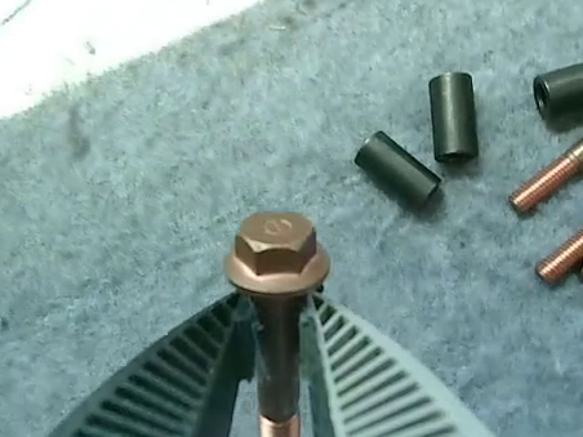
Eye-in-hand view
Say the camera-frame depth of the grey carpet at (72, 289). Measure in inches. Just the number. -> 11.0
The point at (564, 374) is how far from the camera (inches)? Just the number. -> 9.0
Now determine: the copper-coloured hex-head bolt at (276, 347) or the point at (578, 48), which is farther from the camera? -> point at (578, 48)
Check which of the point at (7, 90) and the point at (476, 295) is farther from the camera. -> point at (7, 90)
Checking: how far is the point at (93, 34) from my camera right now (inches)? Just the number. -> 11.7
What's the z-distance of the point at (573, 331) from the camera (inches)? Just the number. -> 9.0
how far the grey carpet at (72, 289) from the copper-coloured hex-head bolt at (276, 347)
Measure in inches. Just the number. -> 7.3
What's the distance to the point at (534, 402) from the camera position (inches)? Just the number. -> 9.0
